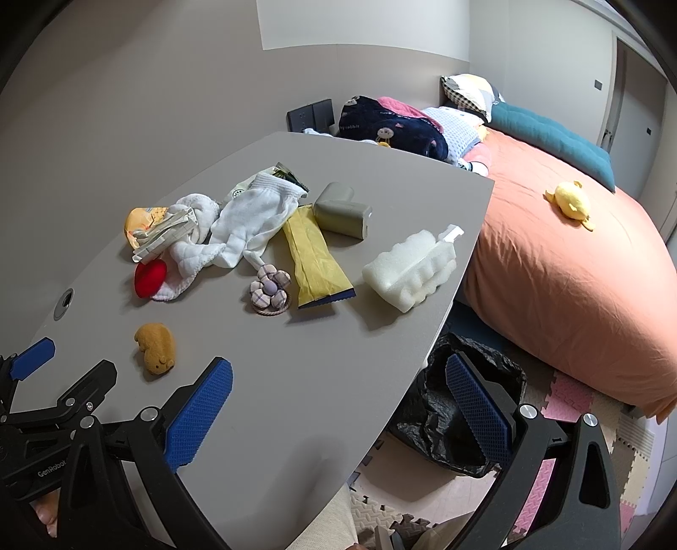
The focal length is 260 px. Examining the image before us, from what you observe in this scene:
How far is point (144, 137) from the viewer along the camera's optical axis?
0.305 m

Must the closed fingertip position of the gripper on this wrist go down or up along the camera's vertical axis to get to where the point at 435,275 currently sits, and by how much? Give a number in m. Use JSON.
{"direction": "up", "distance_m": 0.044}

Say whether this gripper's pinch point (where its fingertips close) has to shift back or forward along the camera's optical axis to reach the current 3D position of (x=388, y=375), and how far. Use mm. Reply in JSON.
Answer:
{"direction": "forward", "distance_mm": 53}

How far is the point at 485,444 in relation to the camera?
0.066 metres

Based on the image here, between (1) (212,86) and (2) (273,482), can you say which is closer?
(2) (273,482)

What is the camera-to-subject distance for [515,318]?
0.785 meters

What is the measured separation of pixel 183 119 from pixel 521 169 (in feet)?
4.503

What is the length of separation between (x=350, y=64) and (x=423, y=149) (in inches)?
16.31

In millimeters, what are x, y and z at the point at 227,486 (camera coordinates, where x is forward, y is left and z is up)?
(131, 79, -143)

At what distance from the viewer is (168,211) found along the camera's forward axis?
0.827ft

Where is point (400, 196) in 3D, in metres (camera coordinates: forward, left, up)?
(0.322, -0.081, 0.116)

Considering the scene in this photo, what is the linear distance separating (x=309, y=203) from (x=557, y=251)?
2.691 feet

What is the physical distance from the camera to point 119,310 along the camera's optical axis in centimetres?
23.4

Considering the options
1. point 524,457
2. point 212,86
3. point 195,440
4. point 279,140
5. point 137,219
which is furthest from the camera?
point 279,140

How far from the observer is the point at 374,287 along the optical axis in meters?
0.210

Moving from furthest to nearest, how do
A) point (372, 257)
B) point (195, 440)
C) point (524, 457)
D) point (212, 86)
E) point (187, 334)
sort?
point (212, 86) → point (372, 257) → point (187, 334) → point (195, 440) → point (524, 457)

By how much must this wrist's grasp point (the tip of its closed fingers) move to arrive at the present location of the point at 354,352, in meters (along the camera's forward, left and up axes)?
(0.066, -0.011, -0.015)

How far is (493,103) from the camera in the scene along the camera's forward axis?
1.284 meters

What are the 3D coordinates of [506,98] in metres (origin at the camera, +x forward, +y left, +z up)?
(1.686, -1.696, 1.876)

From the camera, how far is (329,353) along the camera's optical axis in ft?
0.643

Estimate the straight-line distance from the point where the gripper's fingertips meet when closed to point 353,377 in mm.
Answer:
63

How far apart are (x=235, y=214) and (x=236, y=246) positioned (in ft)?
0.126

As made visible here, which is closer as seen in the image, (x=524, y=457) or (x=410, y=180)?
(x=524, y=457)

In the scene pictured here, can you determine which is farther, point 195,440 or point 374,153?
point 374,153

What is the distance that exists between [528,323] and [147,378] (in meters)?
1.044

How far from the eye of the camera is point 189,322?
0.220m

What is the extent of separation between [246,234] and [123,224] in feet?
0.997
